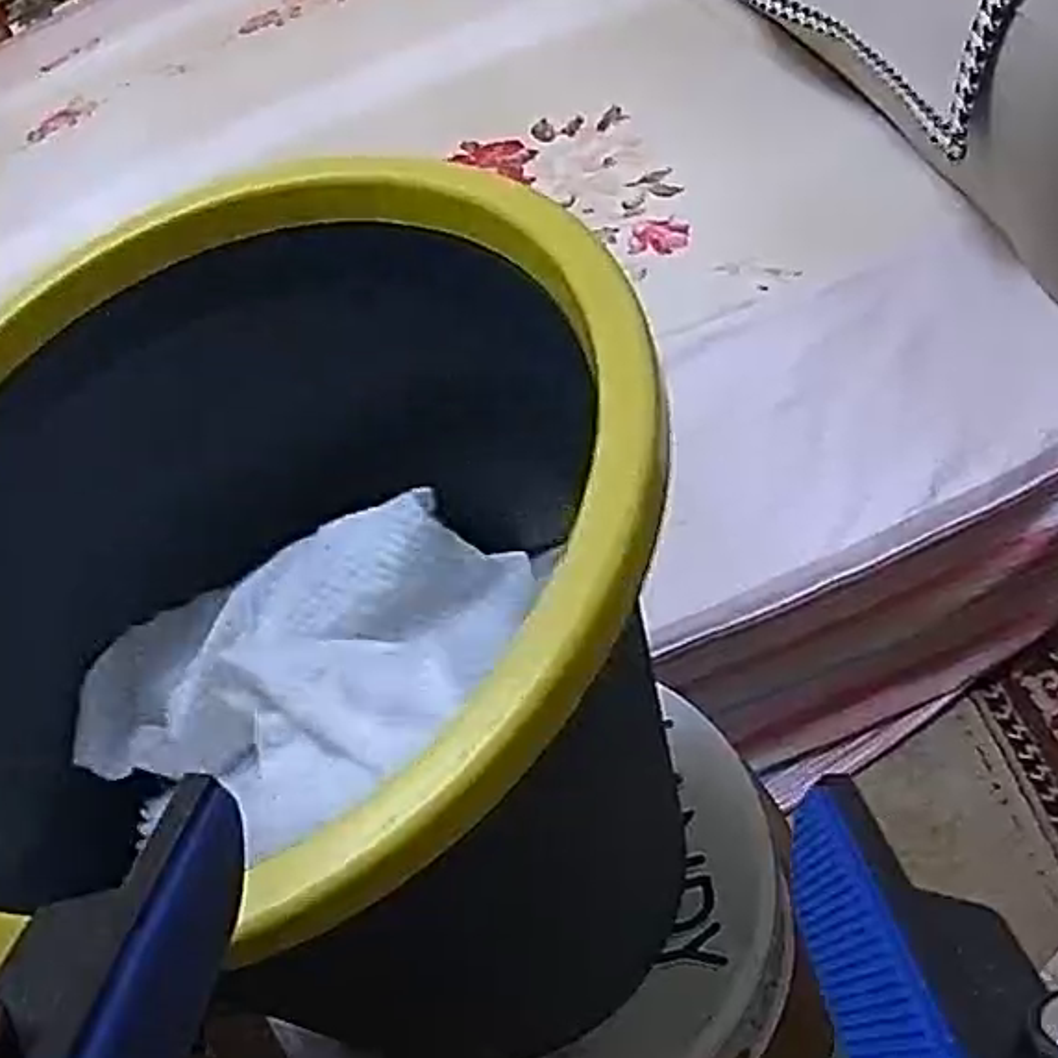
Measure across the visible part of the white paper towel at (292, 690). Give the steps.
Actual size ≈ 14.0 cm
Endpoints: (147, 773), (530, 557)
Size in pixels = √((530 − 147)² + (773 − 557)²) = 440 px
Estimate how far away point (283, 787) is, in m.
0.31
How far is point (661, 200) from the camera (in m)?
1.03
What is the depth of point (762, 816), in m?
0.42
